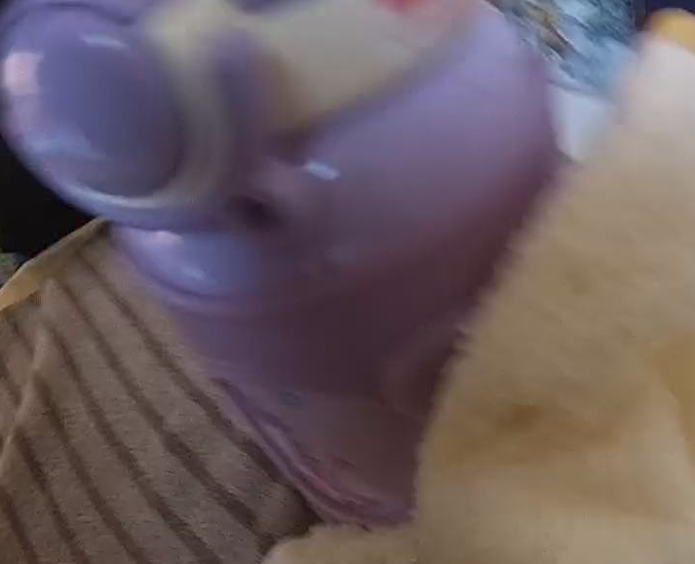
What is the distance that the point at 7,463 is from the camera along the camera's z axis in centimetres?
26.7

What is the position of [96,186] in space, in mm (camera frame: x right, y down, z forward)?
(-33, -13, 91)

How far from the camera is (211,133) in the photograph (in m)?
0.086

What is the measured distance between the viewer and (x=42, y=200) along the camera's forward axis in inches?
13.54

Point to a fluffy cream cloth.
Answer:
(640, 385)

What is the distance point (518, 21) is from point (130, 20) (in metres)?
0.286

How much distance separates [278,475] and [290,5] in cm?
16.4

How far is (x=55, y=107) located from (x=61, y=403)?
0.737 ft

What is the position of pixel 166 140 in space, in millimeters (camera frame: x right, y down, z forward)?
(-22, -17, 85)

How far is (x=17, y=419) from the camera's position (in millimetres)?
281

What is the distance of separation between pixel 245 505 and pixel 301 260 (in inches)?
5.48

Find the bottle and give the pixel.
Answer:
(302,101)

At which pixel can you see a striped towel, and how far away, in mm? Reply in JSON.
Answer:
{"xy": [87, 443], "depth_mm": 260}

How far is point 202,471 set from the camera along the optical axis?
0.760ft

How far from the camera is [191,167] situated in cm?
8.8

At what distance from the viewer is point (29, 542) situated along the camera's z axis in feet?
0.779

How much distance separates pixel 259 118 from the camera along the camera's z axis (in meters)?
0.088
